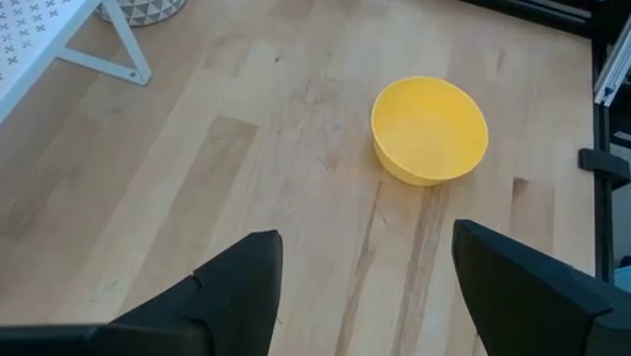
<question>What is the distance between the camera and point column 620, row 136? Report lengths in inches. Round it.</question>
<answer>In this image, the depth of point column 620, row 136 is roughly 25 in.</answer>
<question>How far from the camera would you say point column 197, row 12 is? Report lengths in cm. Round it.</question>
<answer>Point column 197, row 12 appears at a camera distance of 49 cm.</answer>
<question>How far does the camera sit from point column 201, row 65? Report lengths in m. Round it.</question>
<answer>The z-distance from the camera to point column 201, row 65 is 0.46 m.</answer>
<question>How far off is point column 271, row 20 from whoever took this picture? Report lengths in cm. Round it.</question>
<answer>Measured from the camera, point column 271, row 20 is 49 cm away.</answer>
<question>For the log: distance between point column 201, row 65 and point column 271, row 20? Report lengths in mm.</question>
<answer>As the crow flies, point column 201, row 65 to point column 271, row 20 is 108 mm.</answer>
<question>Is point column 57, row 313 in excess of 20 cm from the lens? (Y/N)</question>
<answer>Y</answer>
